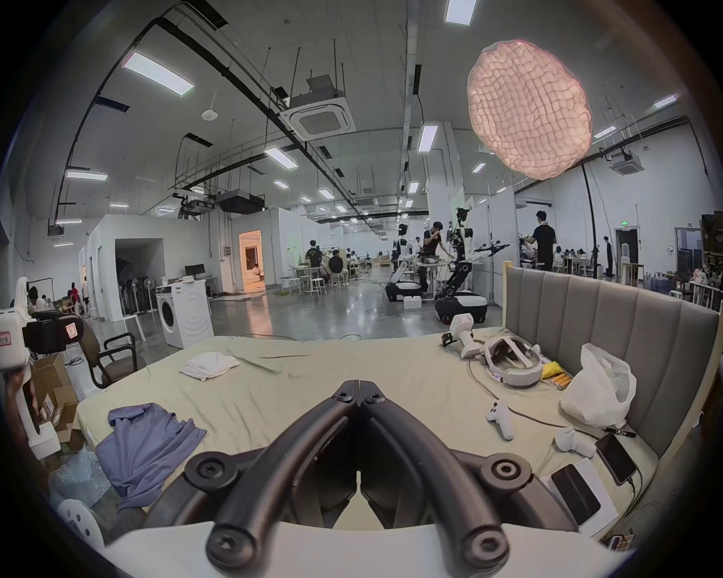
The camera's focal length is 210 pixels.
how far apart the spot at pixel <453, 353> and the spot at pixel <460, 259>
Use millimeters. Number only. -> 2047
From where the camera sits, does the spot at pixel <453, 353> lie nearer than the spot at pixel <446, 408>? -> No.
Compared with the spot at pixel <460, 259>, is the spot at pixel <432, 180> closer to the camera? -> No.
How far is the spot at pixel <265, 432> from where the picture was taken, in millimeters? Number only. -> 469
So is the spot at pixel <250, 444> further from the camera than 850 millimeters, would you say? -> No.
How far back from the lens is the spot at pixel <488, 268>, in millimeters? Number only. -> 3365
